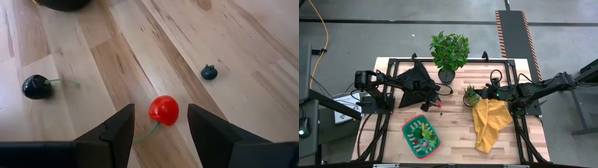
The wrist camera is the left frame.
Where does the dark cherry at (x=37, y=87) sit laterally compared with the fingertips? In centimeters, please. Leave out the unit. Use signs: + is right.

-12.3

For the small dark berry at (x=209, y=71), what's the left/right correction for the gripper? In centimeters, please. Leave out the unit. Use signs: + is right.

4.7

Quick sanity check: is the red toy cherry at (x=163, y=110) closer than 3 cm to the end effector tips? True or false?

True

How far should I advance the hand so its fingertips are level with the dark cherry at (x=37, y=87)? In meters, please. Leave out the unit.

0.043

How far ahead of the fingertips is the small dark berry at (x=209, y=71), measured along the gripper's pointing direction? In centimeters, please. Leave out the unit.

4.4

